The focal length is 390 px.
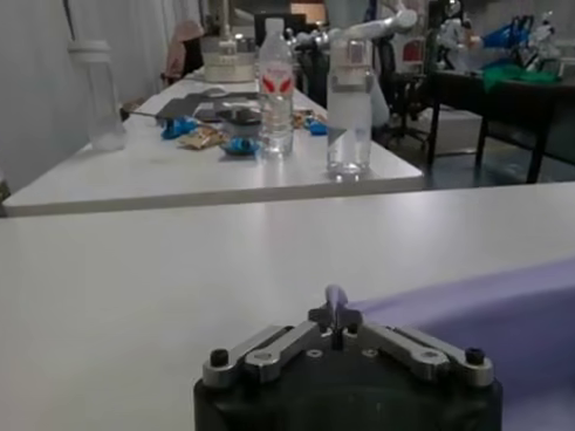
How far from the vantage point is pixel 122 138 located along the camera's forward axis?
77.2 cm

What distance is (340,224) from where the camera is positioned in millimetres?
430

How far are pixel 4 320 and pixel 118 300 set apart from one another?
0.079 m

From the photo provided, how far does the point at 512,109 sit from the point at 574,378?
229.4 centimetres

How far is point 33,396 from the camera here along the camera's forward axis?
9.28 inches

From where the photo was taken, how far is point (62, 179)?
604 mm

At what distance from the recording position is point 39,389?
0.788 ft

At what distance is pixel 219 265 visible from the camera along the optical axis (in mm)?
362

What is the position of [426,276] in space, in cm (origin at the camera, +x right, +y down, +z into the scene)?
(12.3, 5.4, 33.0)

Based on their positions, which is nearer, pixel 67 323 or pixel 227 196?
pixel 67 323

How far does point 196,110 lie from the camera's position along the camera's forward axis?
1.041 m

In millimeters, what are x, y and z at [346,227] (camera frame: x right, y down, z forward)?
(65, 14, 421)

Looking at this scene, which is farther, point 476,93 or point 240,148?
point 476,93

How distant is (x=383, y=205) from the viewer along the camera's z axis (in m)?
0.471

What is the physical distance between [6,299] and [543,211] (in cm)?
55.4

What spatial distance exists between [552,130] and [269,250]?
2.573 meters

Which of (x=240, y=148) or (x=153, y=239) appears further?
(x=240, y=148)
